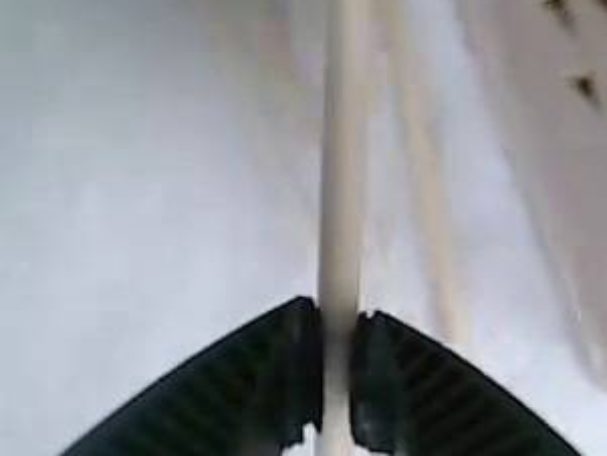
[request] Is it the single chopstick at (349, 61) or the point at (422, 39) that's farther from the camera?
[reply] The point at (422, 39).
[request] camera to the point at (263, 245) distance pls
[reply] About 214 mm.
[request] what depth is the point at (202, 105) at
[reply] About 205 mm.
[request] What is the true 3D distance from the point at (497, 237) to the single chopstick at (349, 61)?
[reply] About 114 mm.
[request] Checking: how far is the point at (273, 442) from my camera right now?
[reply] About 119 mm.
